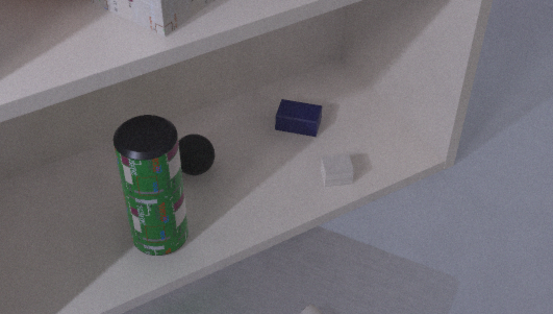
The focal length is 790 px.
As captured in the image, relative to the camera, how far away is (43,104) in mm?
517

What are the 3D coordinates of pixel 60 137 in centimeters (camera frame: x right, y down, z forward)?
(-21.8, -2.0, 80.0)

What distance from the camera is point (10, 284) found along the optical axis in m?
0.71

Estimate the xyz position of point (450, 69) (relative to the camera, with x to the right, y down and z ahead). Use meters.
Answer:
(0.166, -0.083, 0.757)

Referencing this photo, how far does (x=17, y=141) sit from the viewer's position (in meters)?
0.78

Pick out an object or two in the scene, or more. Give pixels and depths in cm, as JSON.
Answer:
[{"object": "can", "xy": [152, 184], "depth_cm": 66.0}, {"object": "block", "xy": [336, 170], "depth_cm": 78.3}]

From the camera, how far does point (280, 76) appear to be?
35.75 inches

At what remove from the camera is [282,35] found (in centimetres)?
86.8

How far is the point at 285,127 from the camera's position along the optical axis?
84.5 centimetres

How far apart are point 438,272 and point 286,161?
192 mm

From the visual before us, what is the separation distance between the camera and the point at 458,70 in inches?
29.37

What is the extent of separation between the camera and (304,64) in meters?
0.92
